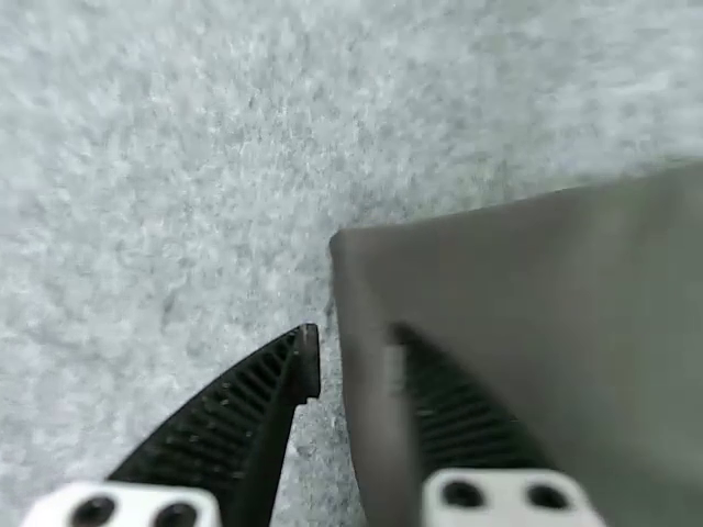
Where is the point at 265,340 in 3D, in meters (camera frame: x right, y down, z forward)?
(-0.022, 0.026, 0.153)

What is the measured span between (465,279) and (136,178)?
10.5 cm

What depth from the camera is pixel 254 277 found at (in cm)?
15.2

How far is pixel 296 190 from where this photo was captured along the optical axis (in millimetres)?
153

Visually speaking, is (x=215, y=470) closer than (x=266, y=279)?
Yes

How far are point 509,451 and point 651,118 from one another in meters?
0.137

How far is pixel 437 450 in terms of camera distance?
8.5 centimetres

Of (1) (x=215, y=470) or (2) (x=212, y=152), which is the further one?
(2) (x=212, y=152)

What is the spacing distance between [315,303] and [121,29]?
0.325 ft

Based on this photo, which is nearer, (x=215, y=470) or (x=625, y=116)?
(x=215, y=470)

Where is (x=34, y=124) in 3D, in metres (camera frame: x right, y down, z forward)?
(-0.087, -0.038, 0.144)

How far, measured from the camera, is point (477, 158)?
0.528 ft

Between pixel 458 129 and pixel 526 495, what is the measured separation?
115 mm

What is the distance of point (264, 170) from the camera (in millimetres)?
152

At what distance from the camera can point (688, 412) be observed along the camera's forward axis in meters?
0.166

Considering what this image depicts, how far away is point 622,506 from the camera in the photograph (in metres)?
0.166

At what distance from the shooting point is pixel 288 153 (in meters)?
0.153

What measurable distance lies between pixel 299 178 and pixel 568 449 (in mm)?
123

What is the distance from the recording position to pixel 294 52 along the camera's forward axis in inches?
6.03

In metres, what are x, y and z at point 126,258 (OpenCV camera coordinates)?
(-0.062, 0.000, 0.148)
